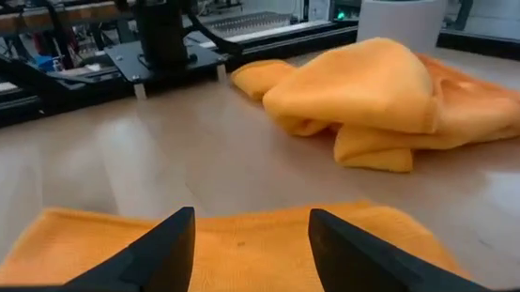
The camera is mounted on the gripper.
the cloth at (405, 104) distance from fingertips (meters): 0.131
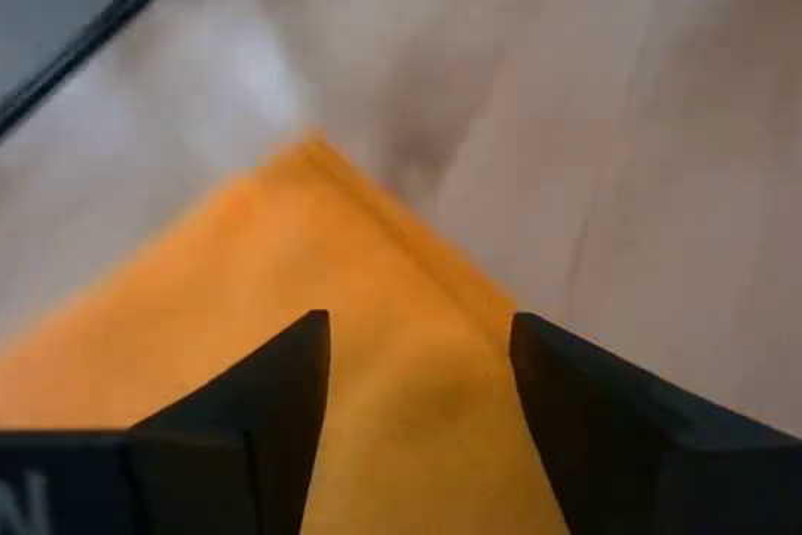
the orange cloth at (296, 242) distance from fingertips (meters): 0.072
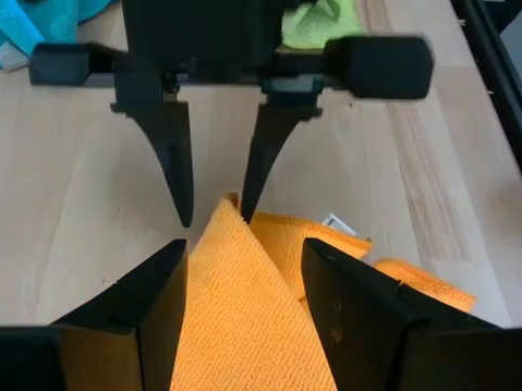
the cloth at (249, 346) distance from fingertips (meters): 0.075
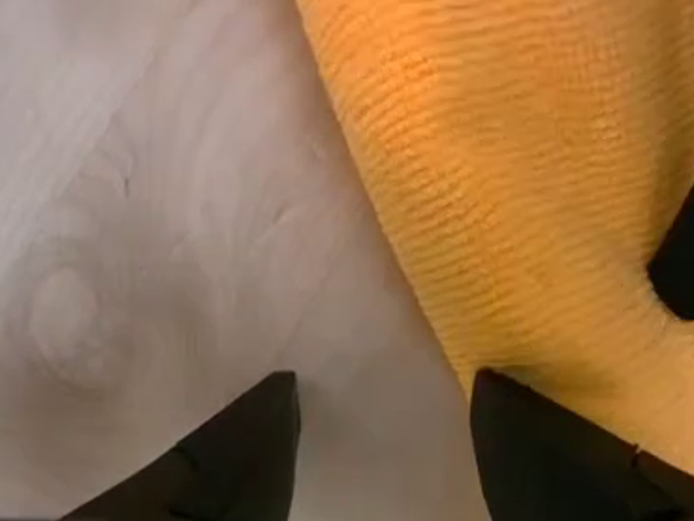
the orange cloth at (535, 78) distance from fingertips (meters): 0.061
